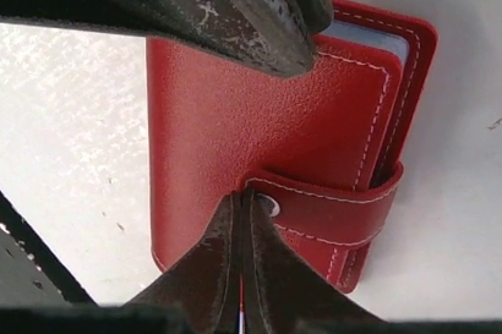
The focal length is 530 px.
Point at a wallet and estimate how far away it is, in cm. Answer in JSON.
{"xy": [299, 138], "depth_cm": 13.6}
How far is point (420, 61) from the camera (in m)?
0.134
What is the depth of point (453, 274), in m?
0.173
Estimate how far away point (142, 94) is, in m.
0.180
